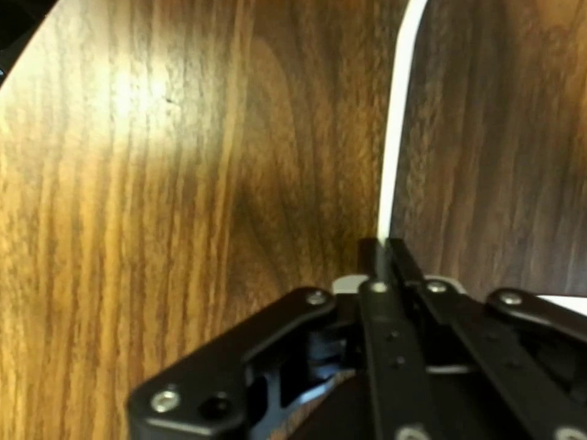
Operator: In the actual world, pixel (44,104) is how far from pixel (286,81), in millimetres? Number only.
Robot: 80
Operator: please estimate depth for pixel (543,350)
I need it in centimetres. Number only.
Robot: 11.1
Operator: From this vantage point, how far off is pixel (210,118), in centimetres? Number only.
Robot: 15.7
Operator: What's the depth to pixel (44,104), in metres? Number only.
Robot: 0.146
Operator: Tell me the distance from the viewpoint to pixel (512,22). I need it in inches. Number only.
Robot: 6.9
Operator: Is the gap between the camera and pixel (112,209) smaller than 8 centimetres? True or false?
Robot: False
